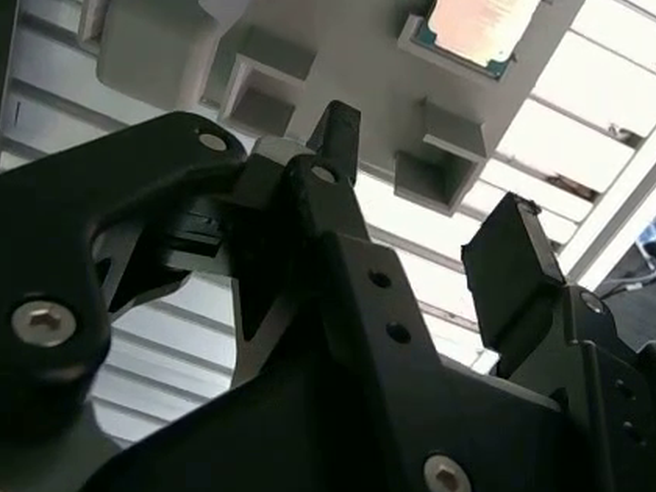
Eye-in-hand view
**Out of the cpu near (488, 8) and the surface at (383, 85), which one is the farther away? Format: JSON**
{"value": "surface at (383, 85)"}

**Checking: how far is the surface at (388, 261) from my camera right now in centimetres? Format: JSON**
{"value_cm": 9.2}

**Checking: how far is the surface at (494, 94) from my camera right now in centimetres? Format: JSON**
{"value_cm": 31.1}

**How far into the scene is the surface at (506, 455), counting from the camera in centimetres? Format: JSON**
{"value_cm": 7.7}

**Give me the depth of the surface at (431, 177). Give it in centimetres. Format: JSON**
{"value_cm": 32.6}

